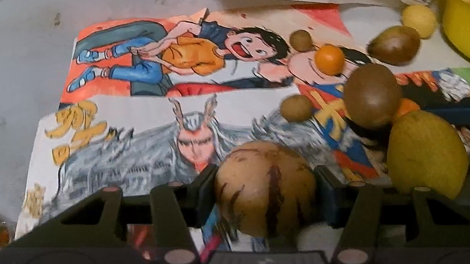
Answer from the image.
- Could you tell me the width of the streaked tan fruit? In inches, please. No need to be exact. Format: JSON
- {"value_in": 2}
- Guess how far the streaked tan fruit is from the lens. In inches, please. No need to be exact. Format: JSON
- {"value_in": 5}
